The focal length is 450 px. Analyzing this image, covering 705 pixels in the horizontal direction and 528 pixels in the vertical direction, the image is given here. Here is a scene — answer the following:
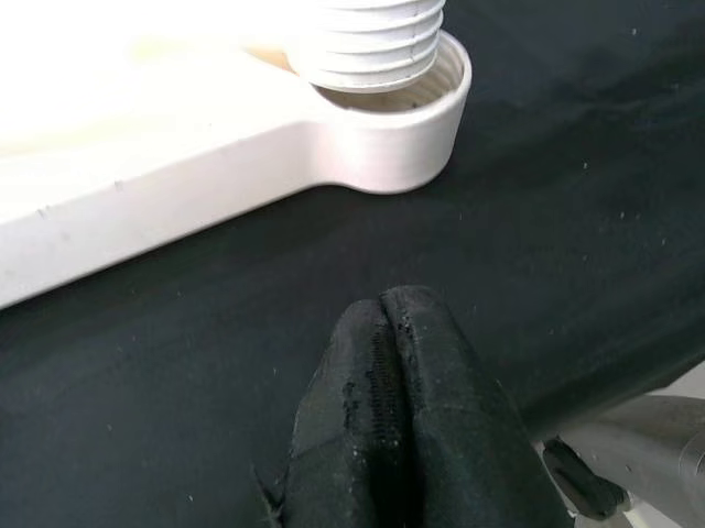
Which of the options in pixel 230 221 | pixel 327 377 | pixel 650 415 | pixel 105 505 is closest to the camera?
pixel 327 377

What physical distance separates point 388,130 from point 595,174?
0.375 ft

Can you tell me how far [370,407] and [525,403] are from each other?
132 millimetres

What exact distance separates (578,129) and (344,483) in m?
0.238

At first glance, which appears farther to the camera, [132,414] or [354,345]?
[132,414]

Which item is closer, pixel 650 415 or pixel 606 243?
pixel 606 243

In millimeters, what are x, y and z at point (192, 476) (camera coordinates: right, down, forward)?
(-58, 75, 157)

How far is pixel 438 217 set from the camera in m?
0.209

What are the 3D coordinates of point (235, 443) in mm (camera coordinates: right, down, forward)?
(-45, 66, 162)

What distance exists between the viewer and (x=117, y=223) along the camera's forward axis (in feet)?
0.590

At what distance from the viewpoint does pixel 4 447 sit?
0.519 ft

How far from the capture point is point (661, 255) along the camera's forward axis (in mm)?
202

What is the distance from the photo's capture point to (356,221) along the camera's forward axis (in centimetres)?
20.7

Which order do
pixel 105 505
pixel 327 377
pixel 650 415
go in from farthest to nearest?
1. pixel 650 415
2. pixel 105 505
3. pixel 327 377

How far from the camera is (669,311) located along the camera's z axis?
191mm

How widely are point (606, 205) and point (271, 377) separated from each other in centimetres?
17.3

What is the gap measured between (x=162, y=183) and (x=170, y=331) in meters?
0.060

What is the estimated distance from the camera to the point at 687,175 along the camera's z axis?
0.732ft

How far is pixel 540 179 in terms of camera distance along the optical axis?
220mm

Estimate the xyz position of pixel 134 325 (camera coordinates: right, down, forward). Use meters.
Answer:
(-0.091, 0.025, 0.182)

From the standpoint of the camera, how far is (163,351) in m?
0.178

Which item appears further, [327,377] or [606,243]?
[606,243]

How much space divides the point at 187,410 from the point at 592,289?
17.3cm
